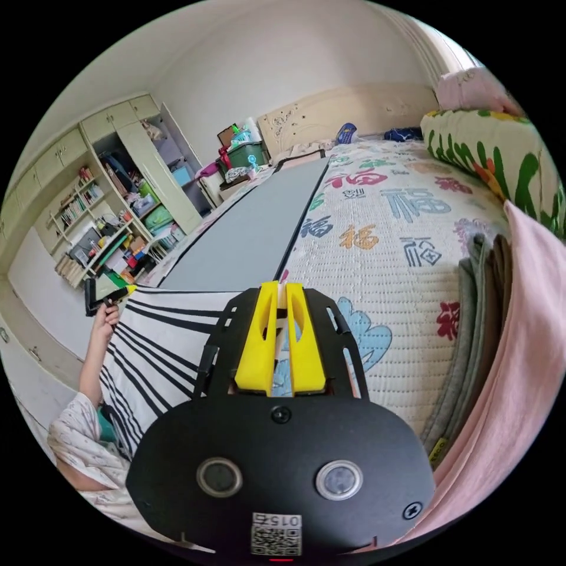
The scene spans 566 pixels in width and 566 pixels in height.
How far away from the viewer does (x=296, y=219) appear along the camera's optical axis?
540 mm

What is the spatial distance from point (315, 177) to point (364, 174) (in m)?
0.296

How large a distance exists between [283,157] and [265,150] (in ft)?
2.796

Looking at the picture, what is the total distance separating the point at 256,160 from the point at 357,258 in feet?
9.341

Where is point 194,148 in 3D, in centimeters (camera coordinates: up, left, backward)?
(306.8, 195.7, -259.2)

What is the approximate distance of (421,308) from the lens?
0.210m

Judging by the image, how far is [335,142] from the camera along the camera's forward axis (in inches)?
70.06

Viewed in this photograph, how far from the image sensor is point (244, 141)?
206.2cm

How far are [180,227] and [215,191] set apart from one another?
46.59 inches

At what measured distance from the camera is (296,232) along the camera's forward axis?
485 mm

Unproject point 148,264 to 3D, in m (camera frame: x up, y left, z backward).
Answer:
(0.474, 2.723, -2.701)

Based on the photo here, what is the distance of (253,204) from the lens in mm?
881

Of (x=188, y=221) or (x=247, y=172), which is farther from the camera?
(x=188, y=221)

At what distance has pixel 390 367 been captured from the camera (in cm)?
18.6

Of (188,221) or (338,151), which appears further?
(188,221)

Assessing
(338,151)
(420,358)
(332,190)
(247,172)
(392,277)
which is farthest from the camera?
(247,172)

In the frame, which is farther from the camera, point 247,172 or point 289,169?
point 247,172

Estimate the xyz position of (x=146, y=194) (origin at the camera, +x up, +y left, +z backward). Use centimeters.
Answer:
(190.3, 280.6, -239.3)

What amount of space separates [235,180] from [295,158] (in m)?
1.094

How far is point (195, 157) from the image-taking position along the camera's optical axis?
8.934ft

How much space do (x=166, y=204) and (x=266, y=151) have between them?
2.282m

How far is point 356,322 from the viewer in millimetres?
248

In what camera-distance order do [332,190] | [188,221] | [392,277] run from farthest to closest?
[188,221], [332,190], [392,277]
